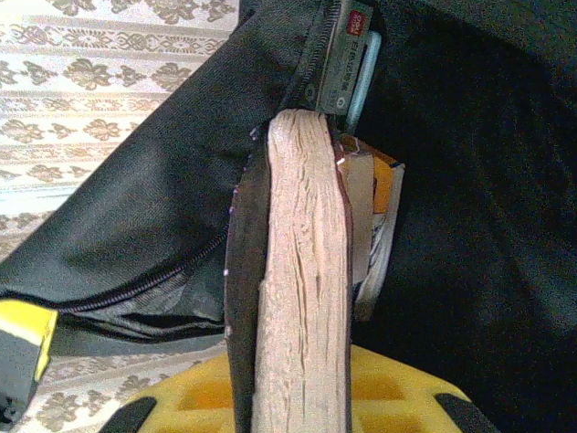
1. How far is the spot at (30, 351) from me, looking through this camera?
0.192 m
2. how far away is the spot at (14, 412) from the camera in this shot
0.202 m
3. Tell me the distance from the camera to the spot at (67, 316).
0.200 m
4. Guess how far the spot at (83, 54) is from the lens.
0.553 m
5. Estimate the distance between the camera and the spot at (136, 363).
0.752 m
6. What is the depth value of the spot at (6, 153)?
0.701 m
7. Depth of the spot at (22, 79) from the viewer?
0.567 m
8. Calculate the distance from the spot at (22, 79) to the spot at (14, 412).
0.562 m
